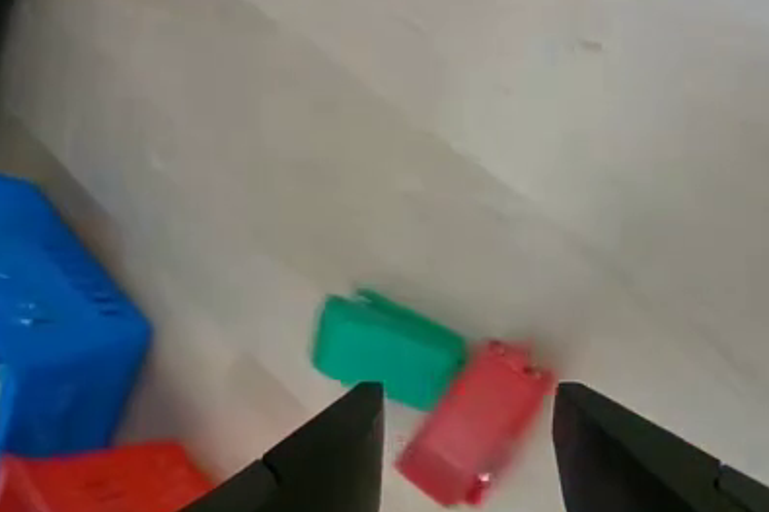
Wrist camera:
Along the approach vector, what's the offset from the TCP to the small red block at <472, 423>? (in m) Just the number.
0.02
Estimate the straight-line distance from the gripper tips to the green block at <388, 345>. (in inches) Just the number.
2
